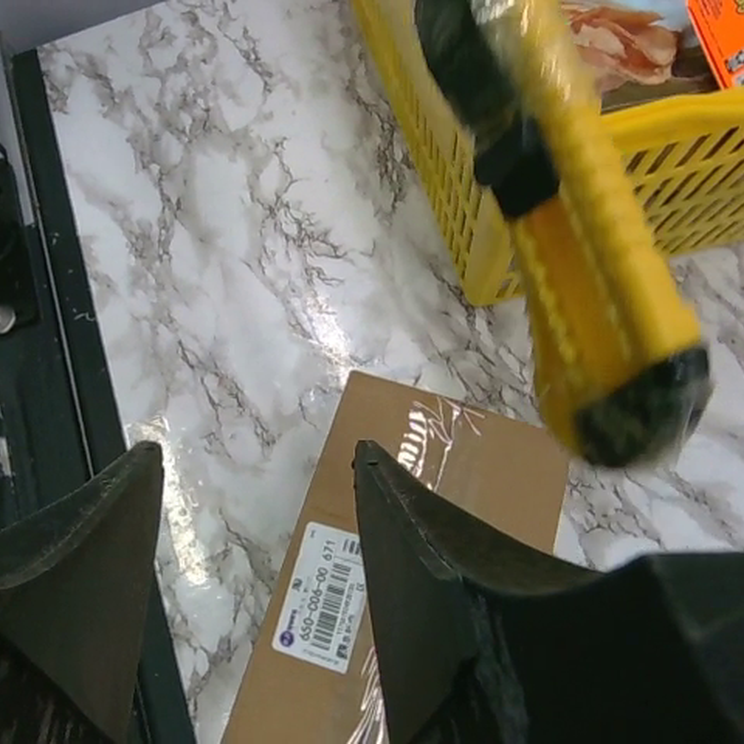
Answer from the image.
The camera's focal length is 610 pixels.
Prompt: Which horizontal direction, as seen in the wrist camera image, should the white label at (326, 595) be moved so it's aligned with the gripper?
Response: left

Prompt: Is the end effector's horizontal position to the left of the yellow basket at (698, 154)?
Response: yes

Prompt: Considering only the image's vertical axis, to reach the yellow basket at (698, 154), which way does the white label at (326, 595) need to move?
Response: up

